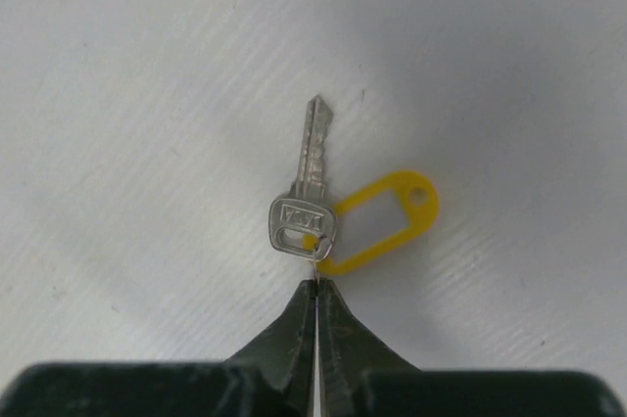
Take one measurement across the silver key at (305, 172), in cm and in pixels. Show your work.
Actual span ~ 5.2 cm
Endpoints: (300, 257), (310, 101)
Apparent span = sqrt((310 - 300)**2 + (257 - 101)**2) = 156 px
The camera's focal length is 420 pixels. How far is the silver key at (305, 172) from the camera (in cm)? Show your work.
Distance = focal length * actual span / apparent span = 420 * 5.2 / 156 = 14.0 cm
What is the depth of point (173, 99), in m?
0.143
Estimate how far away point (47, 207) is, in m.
0.164
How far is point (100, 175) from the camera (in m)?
0.156
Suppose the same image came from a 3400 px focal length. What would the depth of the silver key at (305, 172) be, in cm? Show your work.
Distance = focal length * actual span / apparent span = 3400 * 5.2 / 156 = 113.3 cm
